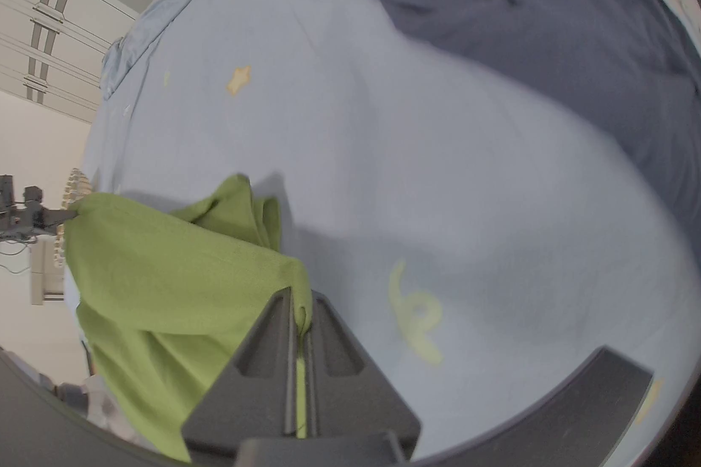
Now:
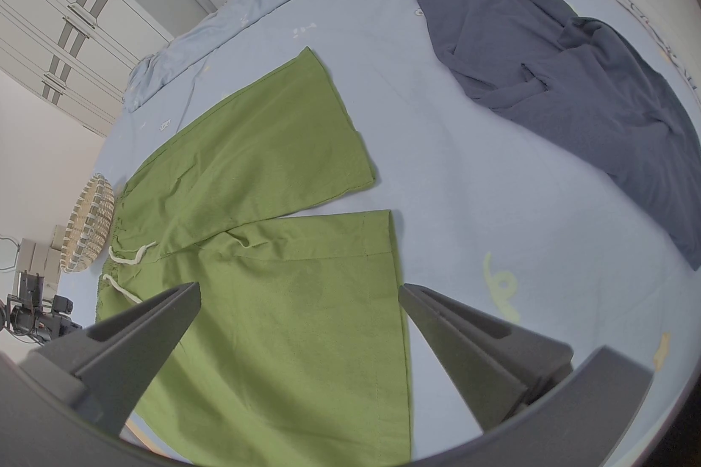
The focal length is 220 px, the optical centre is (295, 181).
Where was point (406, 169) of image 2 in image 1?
[303, 140]
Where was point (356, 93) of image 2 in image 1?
[269, 49]
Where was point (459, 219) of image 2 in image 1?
[363, 212]
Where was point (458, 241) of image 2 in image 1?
[358, 242]
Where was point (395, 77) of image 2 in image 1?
[313, 21]
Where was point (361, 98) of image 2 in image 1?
[271, 54]
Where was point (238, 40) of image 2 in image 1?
[187, 10]
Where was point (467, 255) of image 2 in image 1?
[368, 264]
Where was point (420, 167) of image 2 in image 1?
[320, 137]
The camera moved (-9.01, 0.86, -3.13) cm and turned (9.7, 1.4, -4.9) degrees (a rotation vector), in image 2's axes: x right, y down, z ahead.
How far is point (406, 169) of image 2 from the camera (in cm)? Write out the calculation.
Match in image 1: (303, 140)
Lens distortion: too large to triangulate
Estimated depth ~ 17.3 cm
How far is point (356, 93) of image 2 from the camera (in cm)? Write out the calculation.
Match in image 1: (269, 49)
Lens distortion: too large to triangulate
Estimated depth ~ 23.6 cm
